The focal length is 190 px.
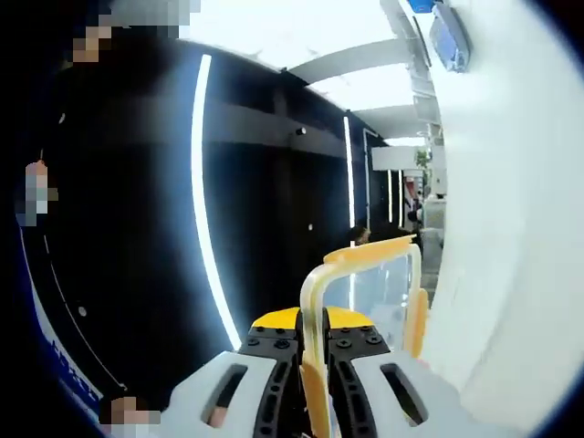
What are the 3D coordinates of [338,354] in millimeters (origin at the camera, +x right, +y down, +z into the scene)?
(11, 53, 64)

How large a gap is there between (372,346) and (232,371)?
56 millimetres

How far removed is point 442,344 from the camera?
0.35 meters

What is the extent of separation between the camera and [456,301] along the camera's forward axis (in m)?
0.33

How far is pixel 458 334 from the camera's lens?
24.5 centimetres

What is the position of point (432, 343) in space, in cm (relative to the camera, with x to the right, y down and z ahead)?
(43.8, 43.6, 49.1)

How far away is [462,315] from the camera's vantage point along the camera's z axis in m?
0.26

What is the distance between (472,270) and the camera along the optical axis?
0.25 m

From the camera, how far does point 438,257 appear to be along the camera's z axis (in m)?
1.83

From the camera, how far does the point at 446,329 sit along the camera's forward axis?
13.97 inches

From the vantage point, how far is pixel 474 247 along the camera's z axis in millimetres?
251

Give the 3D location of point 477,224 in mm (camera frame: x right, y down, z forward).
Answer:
(286, 4, 241)

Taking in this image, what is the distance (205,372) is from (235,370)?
0.01 meters

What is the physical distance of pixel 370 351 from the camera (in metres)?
0.06

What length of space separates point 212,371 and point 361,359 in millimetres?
55
